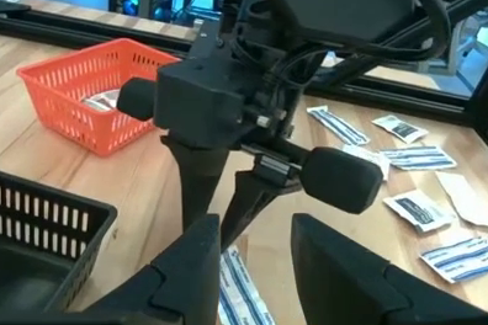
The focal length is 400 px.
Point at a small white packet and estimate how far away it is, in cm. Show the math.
Pixel: (398, 128)
Edge pixels: (377, 119), (418, 137)
Span in pixels = √((418 - 377)² + (137 - 119)²) = 45 px
Real span ≈ 5.7 cm
Depth = focal length × real span / span in pixels = 400 × 5.7 / 45 = 50.7 cm
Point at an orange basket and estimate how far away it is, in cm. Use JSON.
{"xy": [67, 79], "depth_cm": 42.9}
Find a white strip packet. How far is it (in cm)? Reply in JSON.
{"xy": [463, 198], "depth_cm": 43.1}
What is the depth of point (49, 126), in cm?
40.2
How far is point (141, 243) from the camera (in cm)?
30.9
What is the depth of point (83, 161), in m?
0.377
